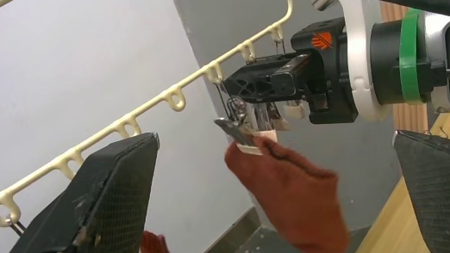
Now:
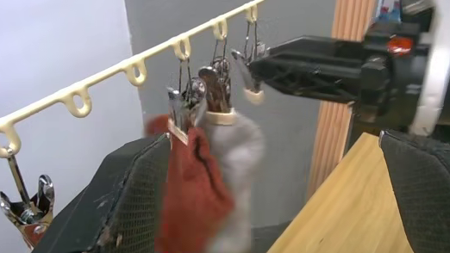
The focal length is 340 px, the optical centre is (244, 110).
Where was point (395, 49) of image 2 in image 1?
moved
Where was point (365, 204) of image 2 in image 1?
out of view
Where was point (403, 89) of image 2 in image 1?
moved
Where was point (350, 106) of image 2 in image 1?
moved
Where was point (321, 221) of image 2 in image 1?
hidden
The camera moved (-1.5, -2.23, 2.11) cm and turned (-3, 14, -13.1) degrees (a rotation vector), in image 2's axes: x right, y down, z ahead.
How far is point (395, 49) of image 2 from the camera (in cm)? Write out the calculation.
Same point in image 1: it moved, so can't triangulate
Depth by eye ≈ 17.7 cm
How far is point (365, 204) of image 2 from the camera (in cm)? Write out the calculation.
Same point in image 1: out of view, so can't triangulate
Depth by eye ≈ 43.5 cm
